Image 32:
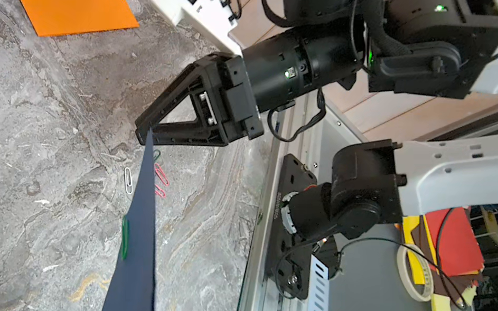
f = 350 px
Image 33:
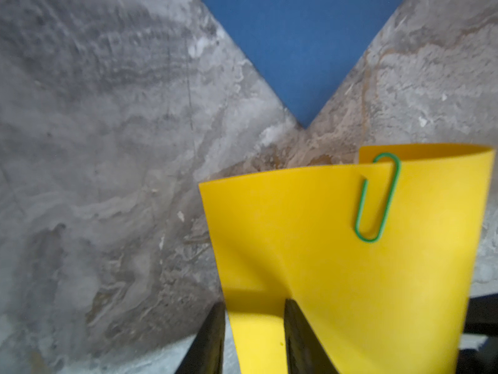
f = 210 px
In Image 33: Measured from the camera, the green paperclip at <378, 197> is 86mm away.
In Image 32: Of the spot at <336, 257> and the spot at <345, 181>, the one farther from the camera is the spot at <336, 257>.
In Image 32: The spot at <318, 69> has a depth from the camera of 318mm.
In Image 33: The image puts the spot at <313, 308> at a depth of 96mm.
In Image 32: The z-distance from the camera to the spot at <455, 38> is 298mm.
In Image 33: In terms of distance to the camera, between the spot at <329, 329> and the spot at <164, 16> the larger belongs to the spot at <329, 329>.
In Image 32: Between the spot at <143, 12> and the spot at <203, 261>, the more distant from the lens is the spot at <143, 12>.
